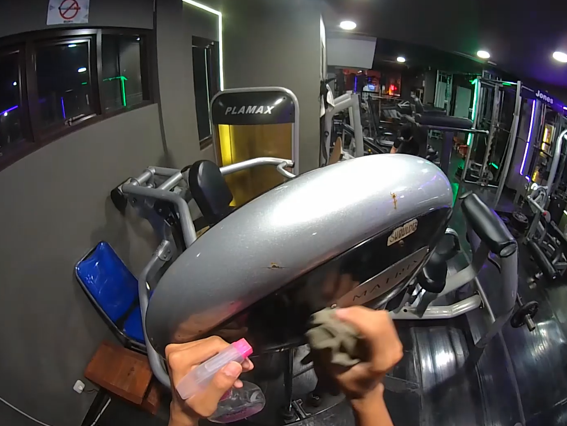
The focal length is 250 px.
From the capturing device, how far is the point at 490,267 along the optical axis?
128.1 centimetres

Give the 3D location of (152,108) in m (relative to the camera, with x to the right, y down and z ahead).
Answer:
(-0.947, -0.754, 1.533)

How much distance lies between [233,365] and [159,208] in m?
1.219

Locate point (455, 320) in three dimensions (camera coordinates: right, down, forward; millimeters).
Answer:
(1329, 833, 1483)

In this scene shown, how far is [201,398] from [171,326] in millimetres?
96

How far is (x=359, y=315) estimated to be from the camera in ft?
0.765

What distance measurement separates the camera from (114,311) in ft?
4.063

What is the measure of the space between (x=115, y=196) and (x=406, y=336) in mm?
2127

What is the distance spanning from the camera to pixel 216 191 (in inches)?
47.70

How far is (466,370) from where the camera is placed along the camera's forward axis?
116.4 cm

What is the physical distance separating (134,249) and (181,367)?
1567 millimetres

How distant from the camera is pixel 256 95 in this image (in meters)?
1.527

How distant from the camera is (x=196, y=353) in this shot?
0.676 ft

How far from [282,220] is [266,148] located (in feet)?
5.054

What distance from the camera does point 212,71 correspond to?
2527 mm

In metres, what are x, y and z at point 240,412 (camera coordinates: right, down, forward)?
(-0.057, 0.257, 0.247)

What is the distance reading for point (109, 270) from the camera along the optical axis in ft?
4.088
